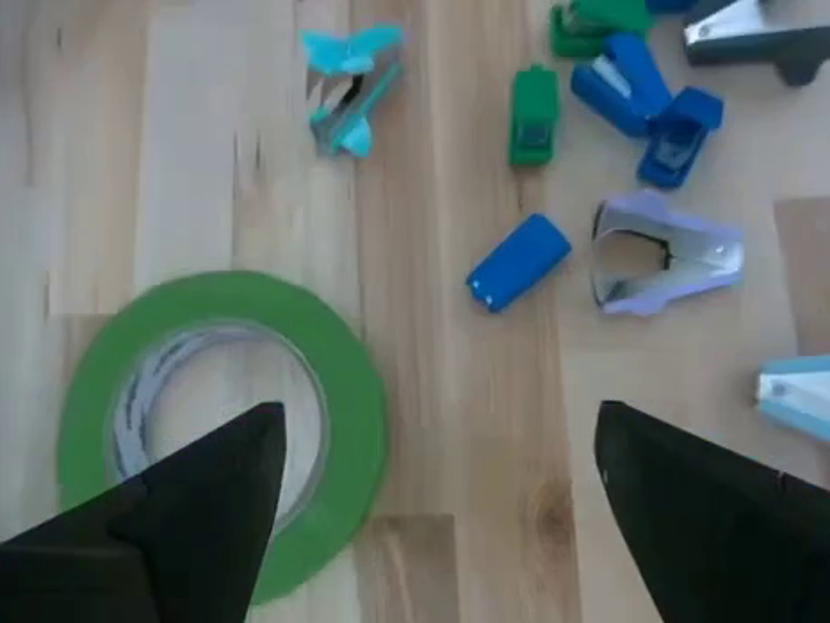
What forward distance along the tool axis separates the fingertips from the purple staple remover at pixel (702, 246)? Give it in meters. Leave out the unit. Answer: 0.11
What forward distance along the tool axis separates the fingertips from the green tape roll at pixel (207, 308)? Give it in meters. Leave out the unit. Answer: 0.11
What forward distance along the tool axis separates the fingertips from the light blue staple remover at pixel (805, 383)? Give it in meters. Leave out the unit. Answer: 0.08
You're looking through the wrist camera. How would you move to aim straight at the purple staple remover at pixel (702, 246)? Give it in meters. Answer: 0.10 to the right / 0.01 up
How far must the arm move sideways so the gripper is aligned with the light blue staple remover at pixel (805, 383)? Give it in meters. Answer: 0.13 to the right
